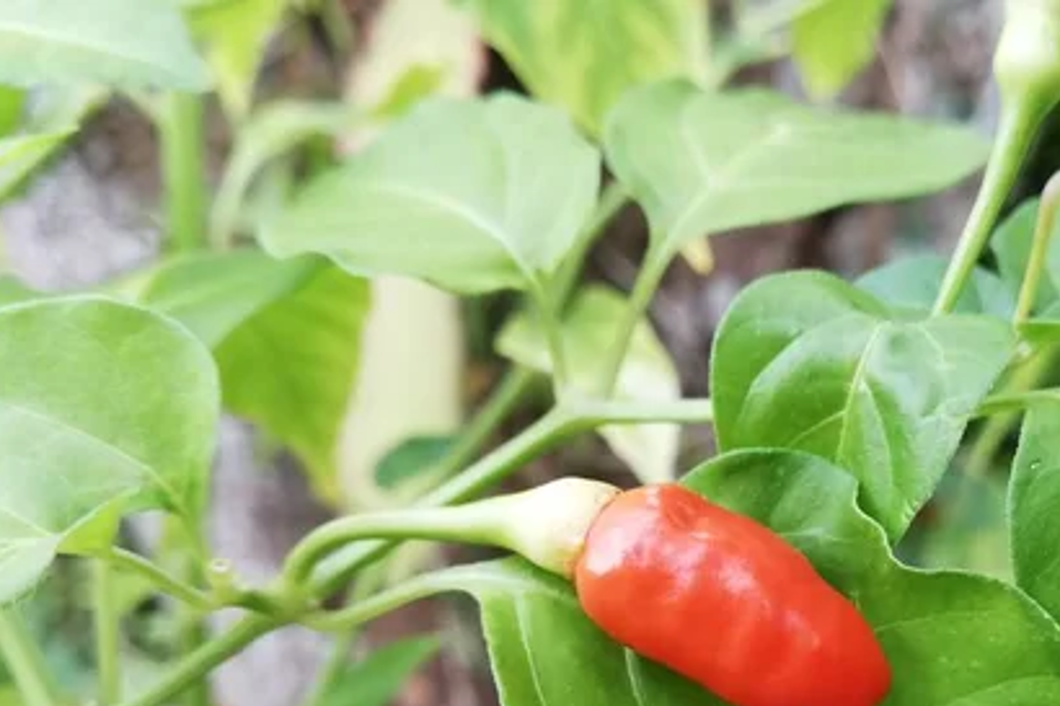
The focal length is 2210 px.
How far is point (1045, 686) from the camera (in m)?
0.16
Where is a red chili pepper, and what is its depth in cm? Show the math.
Location: (730, 609)
Edge pixels: (590, 526), (880, 699)
Size in pixels = √((880 - 590)² + (699 - 526)²) = 338 px
Physical size ≈ 2.4 cm
Depth = focal length · physical size / size in pixels = 2210 · 2.4 / 338 = 15.7 cm
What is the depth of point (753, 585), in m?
0.16
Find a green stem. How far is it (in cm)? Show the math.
Location: (991, 197)
Edge pixels: (942, 314), (1032, 102)
Size in pixels = √((1032 - 942)² + (314 - 102)²) = 230 px
Physical size ≈ 1.8 cm
Depth = focal length · physical size / size in pixels = 2210 · 1.8 / 230 = 17.3 cm
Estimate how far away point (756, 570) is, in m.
0.16
